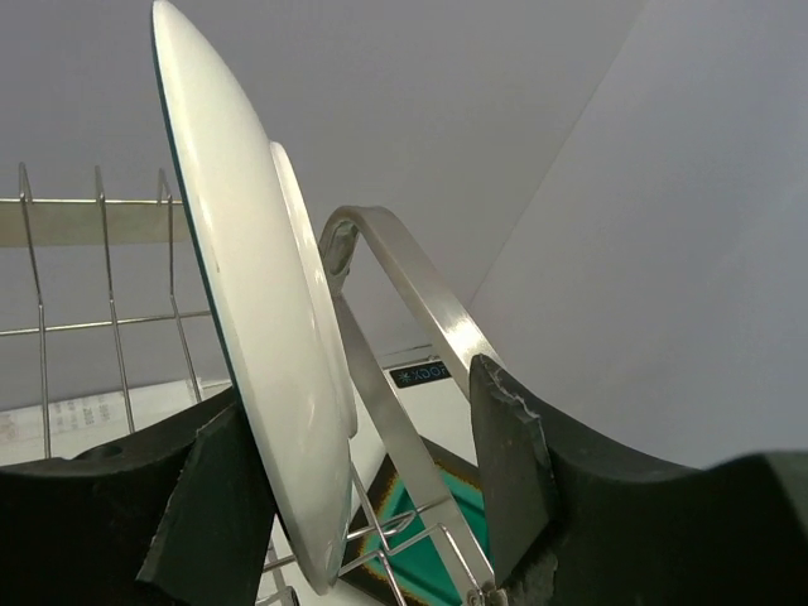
Suppose you trimmed away the left half of the picture. Would most of the rack at [32, 224] remain?
no
To hold on to the rack at [32, 224] for as long as possible while panning, which way should the camera go, left or right?
left
